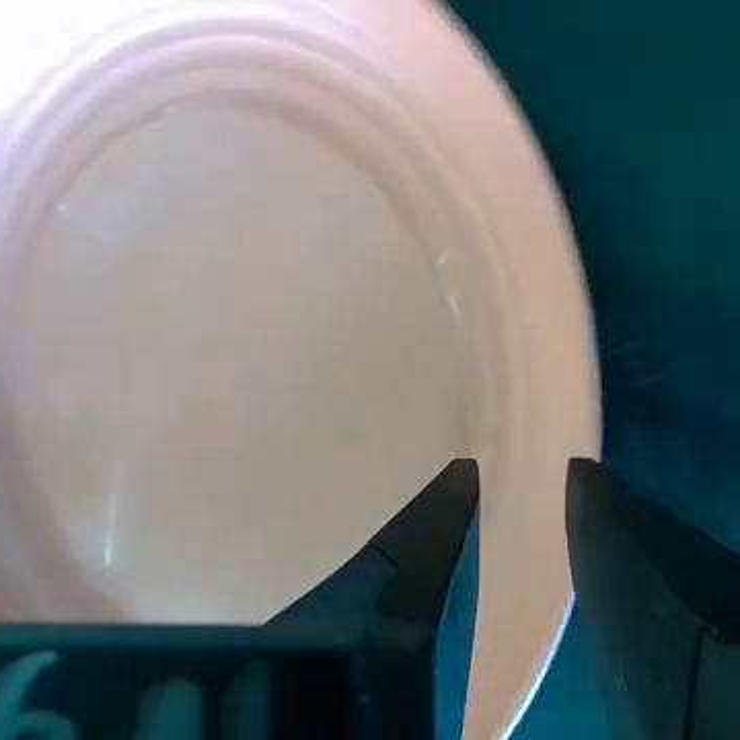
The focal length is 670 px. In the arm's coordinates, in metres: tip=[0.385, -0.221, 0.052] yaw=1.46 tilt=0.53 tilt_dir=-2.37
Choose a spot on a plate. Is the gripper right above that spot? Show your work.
Plate: at (214, 299)
Spot straight below the gripper: (610, 449)
Error right in the image ≈ -0.117 m
Error up in the image ≈ 0.041 m
Image right, in the arm's axes = (cos(yaw), sin(yaw)) = (cos(1.46), sin(1.46)) = (0.111, 0.994)
Image up, in the arm's axes = (-sin(yaw), cos(yaw)) = (-0.994, 0.111)
Move = error right × image right + error up × image up = -0.117 × (0.111, 0.994) + 0.041 × (-0.994, 0.111) = (-0.054, -0.112) m
Goal = tip + move = (0.385, -0.221) + (-0.054, -0.112) = (0.331, -0.333) m
Length of the move = √((-0.054)² + (-0.112)²) = 0.124 m
Lined up (within 0.02 m)? 0.124 ≥ 0.02, so no
